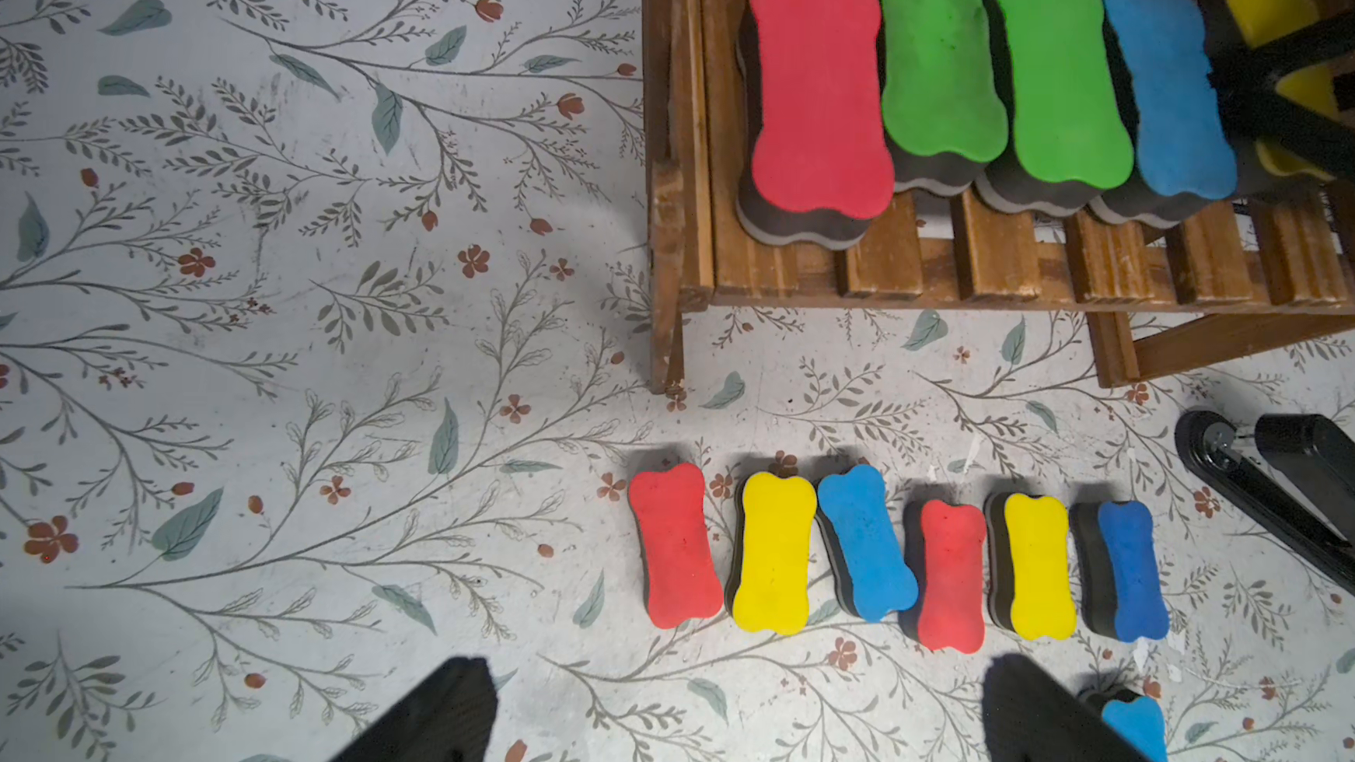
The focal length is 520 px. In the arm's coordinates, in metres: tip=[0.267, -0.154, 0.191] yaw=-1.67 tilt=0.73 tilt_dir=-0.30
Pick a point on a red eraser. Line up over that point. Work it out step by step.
Red eraser: at (686, 592)
Going straight down, the gripper lands at: (669, 587)
Error right in the image ≈ 0.008 m
Error up in the image ≈ -0.001 m
Image right, in the arm's axes = (cos(yaw), sin(yaw)) = (cos(-1.67), sin(-1.67)) = (-0.099, -0.995)
Image up, in the arm's axes = (-sin(yaw), cos(yaw)) = (0.995, -0.099)
Move = error right * image right + error up * image up = 0.008 * (-0.099, -0.995) + (-0.001) * (0.995, -0.099) = (-0.002, -0.008) m
New position = tip + move = (0.267, -0.154) + (-0.002, -0.008) = (0.265, -0.162) m
Length of the move = sqrt((-0.002)^2 + (-0.008)^2) = 0.008 m
Already lined up (within 0.02 m)? 0.008 < 0.02, so yes
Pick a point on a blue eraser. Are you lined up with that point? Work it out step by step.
Blue eraser: at (878, 582)
Going straight down, the gripper lands at: (669, 587)
Error right in the image ≈ 0.105 m
Error up in the image ≈ 0.000 m
Image right, in the arm's axes = (cos(yaw), sin(yaw)) = (cos(-1.67), sin(-1.67)) = (-0.099, -0.995)
Image up, in the arm's axes = (-sin(yaw), cos(yaw)) = (0.995, -0.099)
Move = error right * image right + error up * image up = 0.105 * (-0.099, -0.995) + 0.000 * (0.995, -0.099) = (-0.010, -0.104) m
New position = tip + move = (0.267, -0.154) + (-0.010, -0.104) = (0.257, -0.258) m
Length of the move = sqrt((-0.010)^2 + (-0.104)^2) = 0.104 m
Lined up (within 0.02 m)? 0.104 >= 0.02, so no
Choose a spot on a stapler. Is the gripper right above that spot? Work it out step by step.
Stapler: at (1344, 475)
Going straight down, the gripper lands at: (669, 587)
Error right in the image ≈ 0.359 m
Error up in the image ≈ 0.052 m
Image right, in the arm's axes = (cos(yaw), sin(yaw)) = (cos(-1.67), sin(-1.67)) = (-0.099, -0.995)
Image up, in the arm's axes = (-sin(yaw), cos(yaw)) = (0.995, -0.099)
Move = error right * image right + error up * image up = 0.359 * (-0.099, -0.995) + 0.052 * (0.995, -0.099) = (0.016, -0.362) m
New position = tip + move = (0.267, -0.154) + (0.016, -0.362) = (0.283, -0.516) m
Length of the move = sqrt(0.016^2 + (-0.362)^2) = 0.362 m
Lined up (within 0.02 m)? 0.362 >= 0.02, so no
